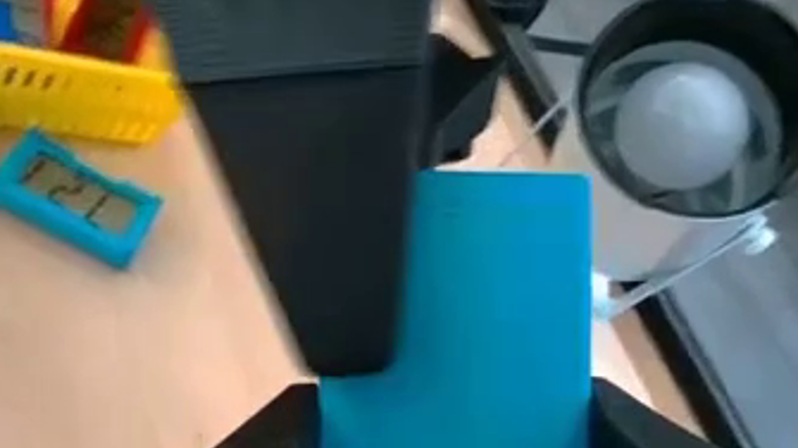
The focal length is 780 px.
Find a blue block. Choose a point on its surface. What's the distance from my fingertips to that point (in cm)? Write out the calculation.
Where the fingertips would meet: at (455, 420), depth ≈ 10.9 cm
Blue block: at (456, 442), depth ≈ 9.1 cm
Ahead = object depth − fingertip depth = 9.1 − 10.9 = -1.8 cm
Right of the fingertips ≈ -0.2 cm
Down from the fingertips ≈ 0.0 cm
Straight-line distance = √(ahead² + right² + down²) = √((-1.8)² + (-0.2)² + 0.0²) = 1.8 cm
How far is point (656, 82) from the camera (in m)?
0.351
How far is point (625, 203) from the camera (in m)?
0.337
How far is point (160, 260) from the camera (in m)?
0.339
